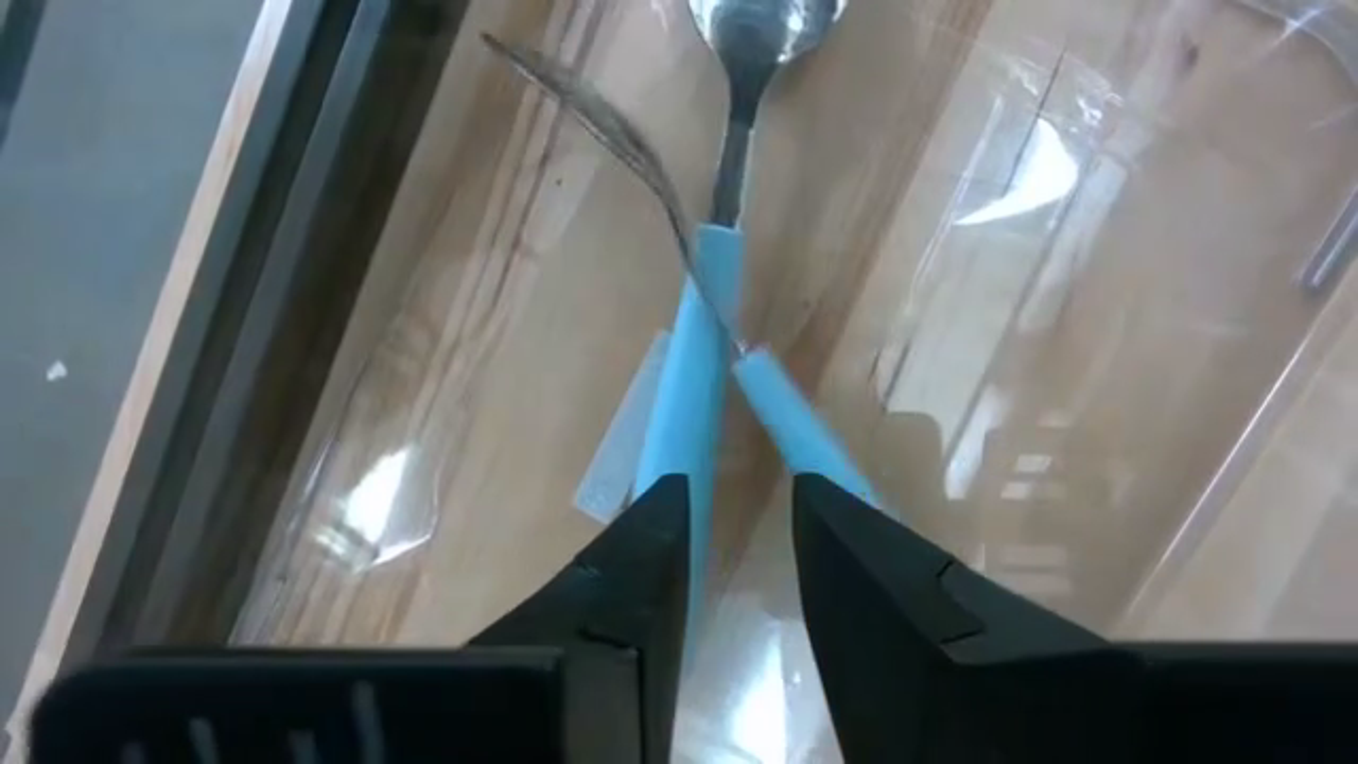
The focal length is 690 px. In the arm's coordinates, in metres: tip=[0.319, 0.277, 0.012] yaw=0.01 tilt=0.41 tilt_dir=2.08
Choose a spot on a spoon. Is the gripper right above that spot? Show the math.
Spoon: at (711, 308)
Where the gripper would land: (750, 501)
Gap right in the image ≈ -0.006 m
Gap up in the image ≈ 0.031 m
Image right, in the arm's axes = (cos(yaw), sin(yaw)) = (cos(0.01), sin(0.01)) = (1.000, 0.010)
Image up, in the arm's axes = (-sin(yaw), cos(yaw)) = (-0.010, 1.000)
Move = gap right × image right + gap up × image up = -0.006 × (1.000, 0.010) + 0.031 × (-0.010, 1.000) = (-0.006, 0.031) m
Goal = tip + move = (0.319, 0.277) + (-0.006, 0.031) = (0.313, 0.308) m
Length of the move = √((-0.006)² + 0.031²) = 0.032 m
Lined up (within 0.02 m)? 0.032 ≥ 0.02, so no
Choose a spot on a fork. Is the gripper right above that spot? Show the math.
Fork: at (790, 417)
Where the gripper would land: (750, 501)
Gap right in the image ≈ 0.007 m
Gap up in the image ≈ 0.014 m
Image right, in the arm's axes = (cos(yaw), sin(yaw)) = (cos(0.01), sin(0.01)) = (1.000, 0.010)
Image up, in the arm's axes = (-sin(yaw), cos(yaw)) = (-0.010, 1.000)
Move = gap right × image right + gap up × image up = 0.007 × (1.000, 0.010) + 0.014 × (-0.010, 1.000) = (0.007, 0.014) m
Goal = tip + move = (0.319, 0.277) + (0.007, 0.014) = (0.326, 0.291) m
Length of the move = √(0.007² + 0.014²) = 0.016 m
Lined up (within 0.02 m)? 0.016 < 0.02, so yes
